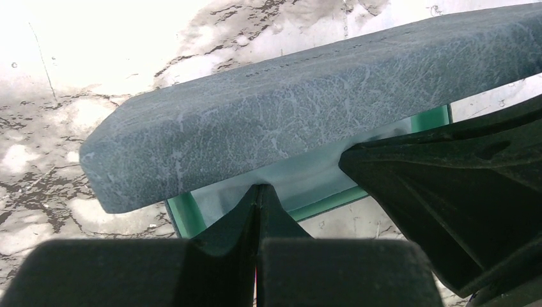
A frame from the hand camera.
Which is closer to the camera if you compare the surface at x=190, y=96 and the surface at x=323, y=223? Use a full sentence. For the surface at x=190, y=96 versus the surface at x=323, y=223, closer to the camera is the surface at x=190, y=96.
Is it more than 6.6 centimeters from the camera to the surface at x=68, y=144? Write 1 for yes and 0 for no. 1
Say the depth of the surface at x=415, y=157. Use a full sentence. The depth of the surface at x=415, y=157 is 10.9 centimeters.
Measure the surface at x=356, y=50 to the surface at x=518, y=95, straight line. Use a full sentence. The direct distance between the surface at x=356, y=50 and the surface at x=518, y=95 works out to 16.7 centimeters.
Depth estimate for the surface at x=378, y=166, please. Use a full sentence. The range from the camera to the surface at x=378, y=166 is 13.1 centimeters.
